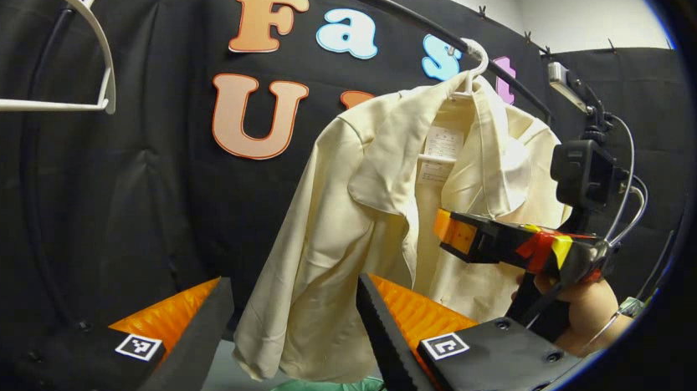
Input: If you measured from the camera, would the shirt at x=379, y=222 or the surface at x=110, y=250 be closer?
Output: The shirt at x=379, y=222.
Input: Depth to the surface at x=97, y=302, please. (Unit: cm)
Output: About 48.0 centimetres.
Input: Need to know if the surface at x=207, y=109 is further from the camera than the surface at x=263, y=321. (yes/no)
Output: Yes.
Input: Find the depth of the surface at x=305, y=119. (Unit: cm)
Output: About 83.8 centimetres.
Input: Estimate depth: the surface at x=332, y=276. (Unit: cm)
Output: About 37.3 centimetres.
